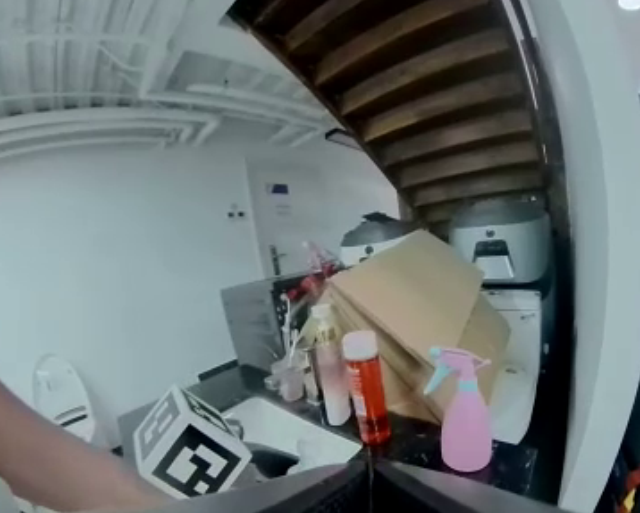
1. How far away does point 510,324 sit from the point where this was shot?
79.6 cm
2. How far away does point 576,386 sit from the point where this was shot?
61.6 cm
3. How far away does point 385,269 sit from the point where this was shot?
58.1 cm
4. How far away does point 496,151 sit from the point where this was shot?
179.0 cm
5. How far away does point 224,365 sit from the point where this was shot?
249.1 cm
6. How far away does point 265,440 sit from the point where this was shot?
57.4 cm
